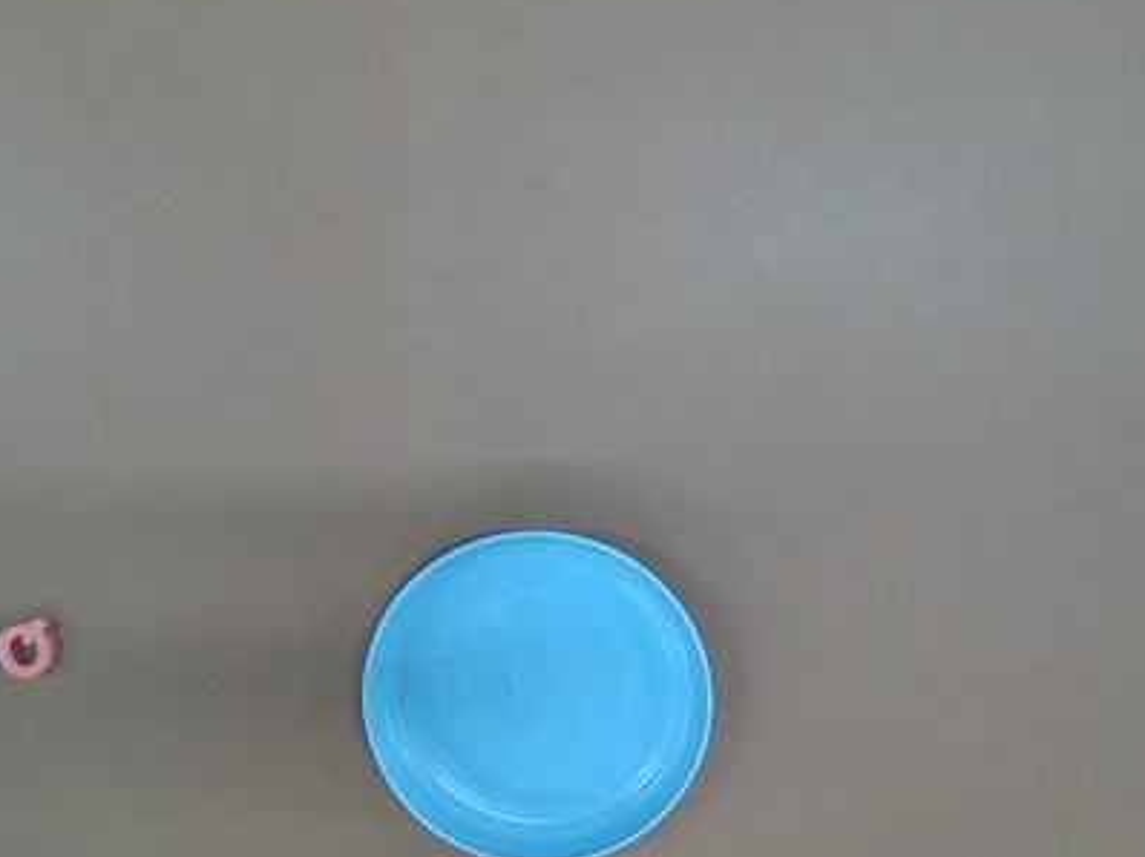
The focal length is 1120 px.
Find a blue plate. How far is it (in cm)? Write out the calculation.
Position in the image: (539, 685)
Opposite edges: (363, 698), (712, 698)
Size in the image = 712 - 363 = 349 px
Actual size ≈ 19.7 cm
Depth = focal length · actual size / size in the image = 1120 · 19.7 / 349 = 63.2 cm
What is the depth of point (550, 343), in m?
0.62
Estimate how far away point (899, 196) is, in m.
0.60
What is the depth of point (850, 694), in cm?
64.7
